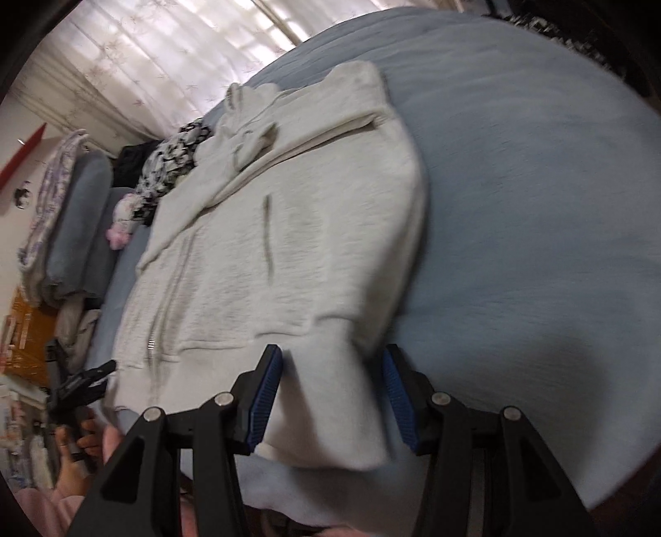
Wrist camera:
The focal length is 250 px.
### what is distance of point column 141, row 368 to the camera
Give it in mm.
238

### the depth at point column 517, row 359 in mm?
94

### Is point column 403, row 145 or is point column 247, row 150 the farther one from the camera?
point column 247, row 150

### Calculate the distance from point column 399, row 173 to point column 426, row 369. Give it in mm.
125

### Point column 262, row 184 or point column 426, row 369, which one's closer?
point column 426, row 369

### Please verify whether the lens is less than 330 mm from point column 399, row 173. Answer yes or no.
Yes

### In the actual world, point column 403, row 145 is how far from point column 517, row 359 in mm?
171

